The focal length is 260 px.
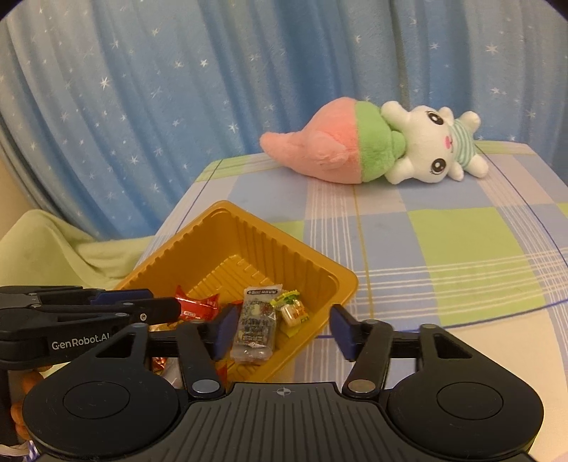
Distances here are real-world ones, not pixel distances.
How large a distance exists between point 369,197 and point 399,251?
4.49 inches

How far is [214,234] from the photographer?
330 mm

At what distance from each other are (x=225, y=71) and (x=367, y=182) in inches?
15.74

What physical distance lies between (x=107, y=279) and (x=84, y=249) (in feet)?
0.544

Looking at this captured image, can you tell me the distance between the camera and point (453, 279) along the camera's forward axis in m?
0.248

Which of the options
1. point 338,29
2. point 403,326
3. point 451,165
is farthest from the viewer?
point 338,29

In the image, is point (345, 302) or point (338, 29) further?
point (338, 29)

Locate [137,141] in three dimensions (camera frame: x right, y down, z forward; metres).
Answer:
(-0.415, -0.297, 0.633)

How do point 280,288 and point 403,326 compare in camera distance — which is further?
point 280,288

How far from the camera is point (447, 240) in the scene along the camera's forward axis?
0.285m

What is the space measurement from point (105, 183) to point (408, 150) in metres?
0.962

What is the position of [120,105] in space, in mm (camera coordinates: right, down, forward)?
(-439, -380, 547)

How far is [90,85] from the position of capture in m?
0.489

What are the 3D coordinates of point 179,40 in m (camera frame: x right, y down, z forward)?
(-0.235, -0.463, 0.433)

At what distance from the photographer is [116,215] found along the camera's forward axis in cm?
90.2

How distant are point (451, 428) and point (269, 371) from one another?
15.0 cm

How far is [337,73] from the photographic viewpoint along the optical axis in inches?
20.80

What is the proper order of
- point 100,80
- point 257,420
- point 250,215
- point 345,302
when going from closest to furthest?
point 257,420 → point 345,302 → point 250,215 → point 100,80

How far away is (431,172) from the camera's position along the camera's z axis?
0.338 metres

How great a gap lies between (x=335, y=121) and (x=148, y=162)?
59.2 cm

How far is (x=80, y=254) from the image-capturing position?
884 mm

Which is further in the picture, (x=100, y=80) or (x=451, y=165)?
(x=100, y=80)

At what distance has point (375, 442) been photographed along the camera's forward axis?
0.039 meters
